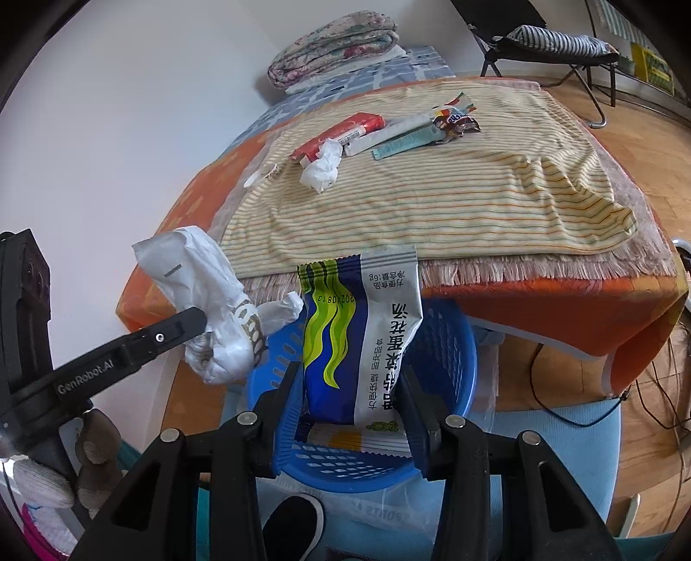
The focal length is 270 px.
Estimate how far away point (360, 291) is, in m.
0.127
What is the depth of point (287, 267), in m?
0.271
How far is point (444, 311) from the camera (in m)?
0.255
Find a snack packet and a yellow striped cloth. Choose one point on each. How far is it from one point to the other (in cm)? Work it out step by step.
Snack packet: pixel (363, 304), depth ~ 12.7 cm
Yellow striped cloth: pixel (526, 184), depth ~ 20.3 cm
Offset across the image ~ 20.9 cm
Depth offset = 20.3 - 12.7 = 7.6 cm
Distance = sqrt(offset across the image**2 + depth offset**2) = sqrt(20.9**2 + 7.6**2) = 22.2 cm
